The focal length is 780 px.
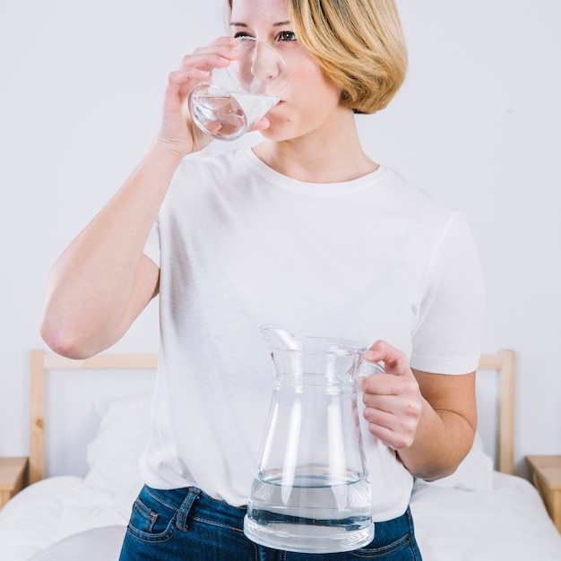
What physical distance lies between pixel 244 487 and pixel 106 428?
1.89 metres

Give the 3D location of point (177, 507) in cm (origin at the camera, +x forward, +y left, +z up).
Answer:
(95, 12, -27)

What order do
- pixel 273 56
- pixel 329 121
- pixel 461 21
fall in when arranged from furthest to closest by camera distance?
pixel 461 21, pixel 329 121, pixel 273 56

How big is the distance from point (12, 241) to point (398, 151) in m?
1.44

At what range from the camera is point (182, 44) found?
2842mm

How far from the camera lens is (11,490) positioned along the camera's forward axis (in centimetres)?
259

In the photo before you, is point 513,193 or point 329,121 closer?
point 329,121

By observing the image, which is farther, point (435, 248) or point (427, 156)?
point (427, 156)

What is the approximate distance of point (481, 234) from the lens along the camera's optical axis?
2895 millimetres

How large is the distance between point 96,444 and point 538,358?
163cm

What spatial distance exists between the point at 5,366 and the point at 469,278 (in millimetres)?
2220

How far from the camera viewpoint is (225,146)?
9.45 ft

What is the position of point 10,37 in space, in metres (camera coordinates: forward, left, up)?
(2.82, 0.97, 0.88)

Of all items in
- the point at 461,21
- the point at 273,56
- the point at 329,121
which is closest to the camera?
the point at 273,56

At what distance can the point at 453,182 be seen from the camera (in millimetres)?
2883

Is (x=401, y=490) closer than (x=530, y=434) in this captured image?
Yes

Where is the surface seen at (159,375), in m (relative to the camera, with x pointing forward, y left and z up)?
(1.02, 0.16, -0.12)

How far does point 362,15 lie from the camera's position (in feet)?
3.28

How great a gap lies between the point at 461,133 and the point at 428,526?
143 cm

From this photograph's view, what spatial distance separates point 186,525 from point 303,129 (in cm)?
50

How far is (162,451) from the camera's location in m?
0.96

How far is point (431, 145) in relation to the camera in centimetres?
288

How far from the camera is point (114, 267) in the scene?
0.87 meters
